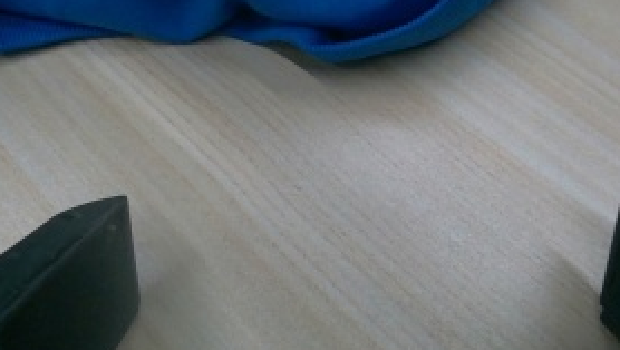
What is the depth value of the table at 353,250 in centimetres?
10.2
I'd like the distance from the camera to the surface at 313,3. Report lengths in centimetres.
11.3
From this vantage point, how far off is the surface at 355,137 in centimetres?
11.5
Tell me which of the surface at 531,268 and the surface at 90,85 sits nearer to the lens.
surface at 531,268
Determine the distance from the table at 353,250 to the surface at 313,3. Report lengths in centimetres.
5.8
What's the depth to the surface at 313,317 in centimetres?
9.6
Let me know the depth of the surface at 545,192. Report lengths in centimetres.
10.7
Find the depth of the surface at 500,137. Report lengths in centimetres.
11.4
